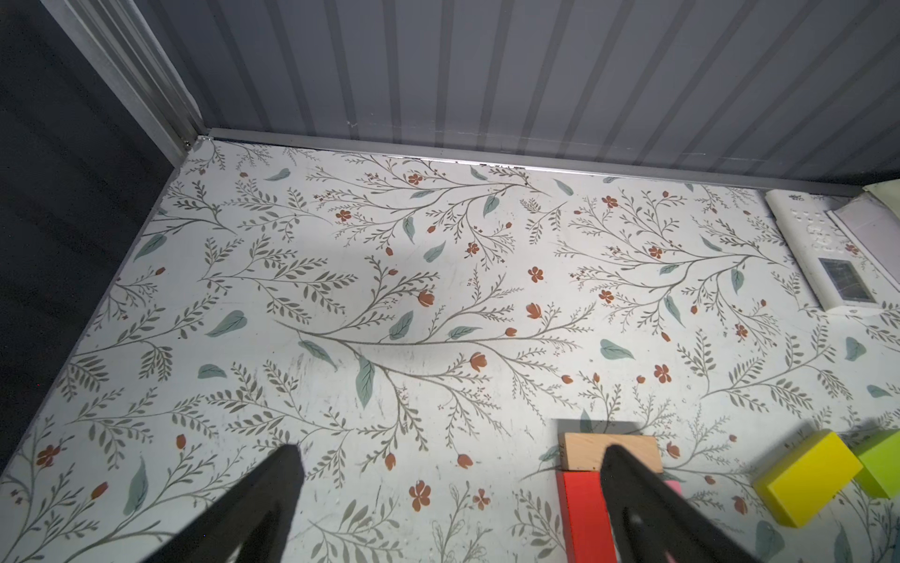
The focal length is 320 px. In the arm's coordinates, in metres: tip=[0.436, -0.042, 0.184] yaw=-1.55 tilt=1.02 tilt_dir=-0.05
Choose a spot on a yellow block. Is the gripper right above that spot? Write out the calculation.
Yellow block: at (817, 470)
Spot straight below the gripper: (427, 475)
Offset right in the image ≈ 0.310 m
Offset up in the image ≈ 0.001 m
Image right, in the arm's axes = (cos(yaw), sin(yaw)) = (cos(-1.55), sin(-1.55)) = (0.021, -1.000)
Image up, in the arm's axes = (-sin(yaw), cos(yaw)) = (1.000, 0.021)
Move = offset right · image right + offset up · image up = 0.310 · (0.021, -1.000) + 0.001 · (1.000, 0.021) = (0.008, -0.310) m
Goal = tip + move = (0.436, -0.042) + (0.008, -0.310) = (0.444, -0.352) m
Distance to move = √(0.008² + (-0.310)²) = 0.310 m
Lined up (within 0.02 m)? 0.310 ≥ 0.02, so no
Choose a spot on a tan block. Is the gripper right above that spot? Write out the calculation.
Tan block: at (582, 448)
Spot straight below the gripper: (427, 475)
Offset right in the image ≈ 0.118 m
Offset up in the image ≈ 0.016 m
Image right, in the arm's axes = (cos(yaw), sin(yaw)) = (cos(-1.55), sin(-1.55)) = (0.021, -1.000)
Image up, in the arm's axes = (-sin(yaw), cos(yaw)) = (1.000, 0.021)
Move = offset right · image right + offset up · image up = 0.118 · (0.021, -1.000) + 0.016 · (1.000, 0.021) = (0.018, -0.118) m
Goal = tip + move = (0.436, -0.042) + (0.018, -0.118) = (0.454, -0.160) m
Distance to move = √(0.018² + (-0.118)²) = 0.119 m
Lined up (within 0.02 m)? 0.119 ≥ 0.02, so no
